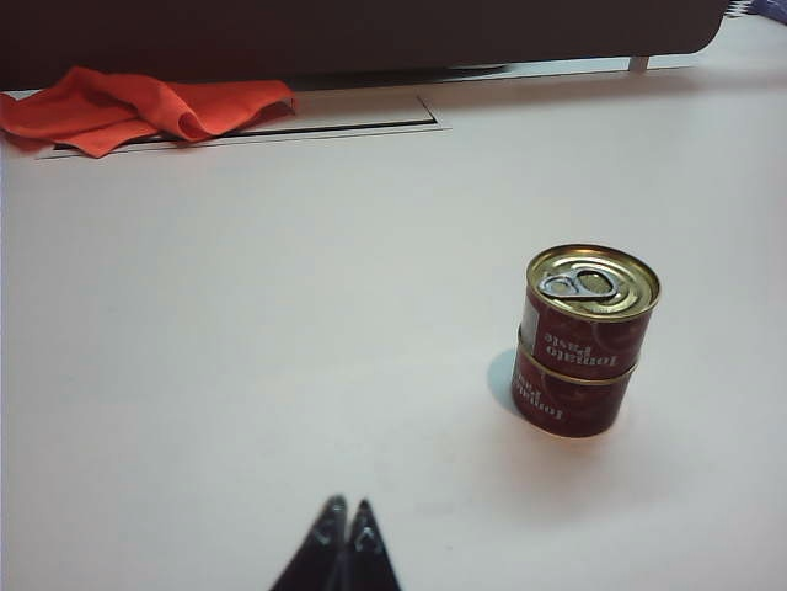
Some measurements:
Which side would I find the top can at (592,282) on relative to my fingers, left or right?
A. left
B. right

B. right

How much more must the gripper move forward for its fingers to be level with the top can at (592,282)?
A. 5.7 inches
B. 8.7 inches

A. 5.7 inches

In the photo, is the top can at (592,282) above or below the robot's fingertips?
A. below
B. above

B. above

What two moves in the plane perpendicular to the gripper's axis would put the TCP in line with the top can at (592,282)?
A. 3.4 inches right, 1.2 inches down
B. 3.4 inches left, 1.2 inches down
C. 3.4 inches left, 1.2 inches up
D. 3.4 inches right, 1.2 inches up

A. 3.4 inches right, 1.2 inches down

